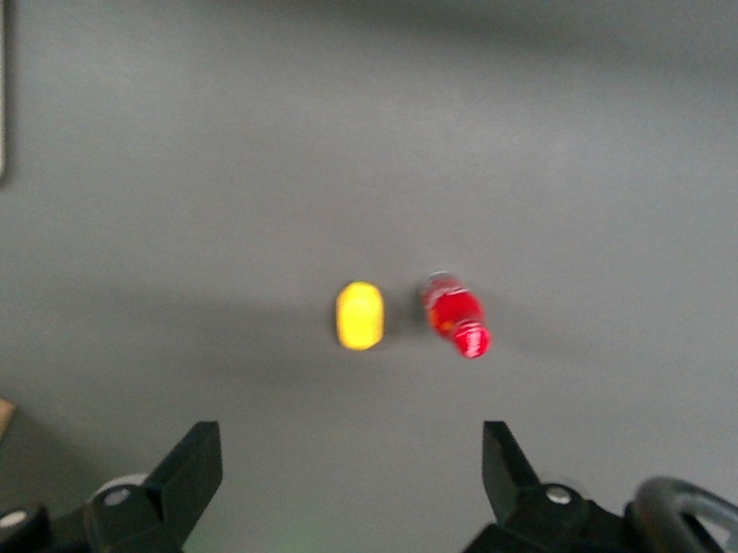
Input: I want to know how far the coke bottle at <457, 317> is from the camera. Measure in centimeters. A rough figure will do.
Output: About 39 cm.
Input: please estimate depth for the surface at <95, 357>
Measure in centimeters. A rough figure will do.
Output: About 54 cm.
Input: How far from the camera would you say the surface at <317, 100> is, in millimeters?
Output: About 492 mm.
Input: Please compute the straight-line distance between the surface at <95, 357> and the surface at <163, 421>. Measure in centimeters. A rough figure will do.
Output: About 11 cm.
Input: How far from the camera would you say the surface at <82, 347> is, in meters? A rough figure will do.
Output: About 0.54 m.
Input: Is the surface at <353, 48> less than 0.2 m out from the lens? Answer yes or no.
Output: No.
